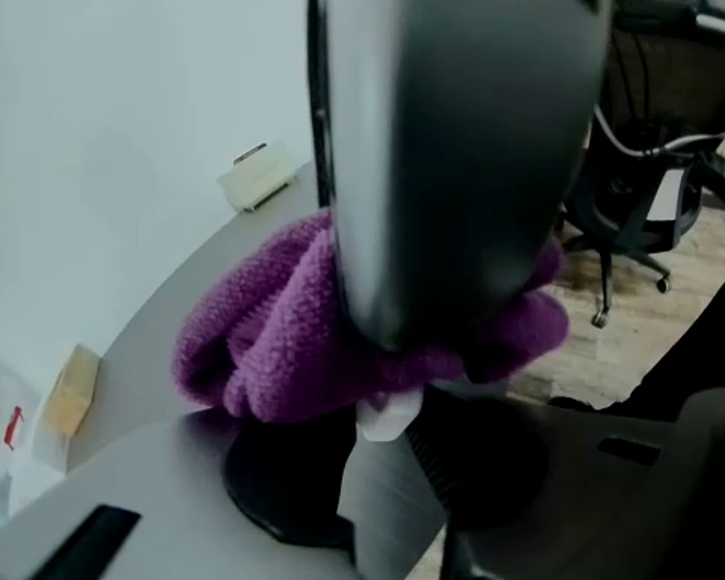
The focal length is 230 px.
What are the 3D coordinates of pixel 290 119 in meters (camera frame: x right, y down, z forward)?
(-0.277, -0.622, 0.689)

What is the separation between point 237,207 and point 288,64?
607 mm

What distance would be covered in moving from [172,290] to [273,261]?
580 mm

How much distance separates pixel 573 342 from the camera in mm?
652

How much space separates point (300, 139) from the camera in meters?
0.743

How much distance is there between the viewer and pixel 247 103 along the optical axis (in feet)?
1.858

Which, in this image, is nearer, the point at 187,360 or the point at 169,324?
the point at 187,360

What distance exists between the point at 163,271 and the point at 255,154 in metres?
0.424

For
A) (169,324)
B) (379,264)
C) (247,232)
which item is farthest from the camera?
(247,232)

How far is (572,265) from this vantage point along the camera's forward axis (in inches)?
32.53

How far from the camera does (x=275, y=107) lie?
63.4 cm

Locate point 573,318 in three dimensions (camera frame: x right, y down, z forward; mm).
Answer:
(838, 135, 705)

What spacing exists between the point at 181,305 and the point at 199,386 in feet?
1.349

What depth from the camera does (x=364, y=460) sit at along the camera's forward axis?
106mm

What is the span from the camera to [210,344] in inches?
2.09

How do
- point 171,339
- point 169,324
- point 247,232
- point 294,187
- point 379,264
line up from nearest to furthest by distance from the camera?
point 379,264
point 171,339
point 169,324
point 247,232
point 294,187

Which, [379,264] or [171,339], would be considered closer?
[379,264]

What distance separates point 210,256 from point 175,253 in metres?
0.216

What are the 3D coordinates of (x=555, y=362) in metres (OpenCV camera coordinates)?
(0.680, 0.275, 0.647)

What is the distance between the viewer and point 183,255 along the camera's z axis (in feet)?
1.882

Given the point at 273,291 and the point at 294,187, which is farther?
the point at 294,187

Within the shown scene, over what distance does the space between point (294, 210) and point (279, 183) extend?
249 millimetres

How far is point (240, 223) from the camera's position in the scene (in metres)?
0.549
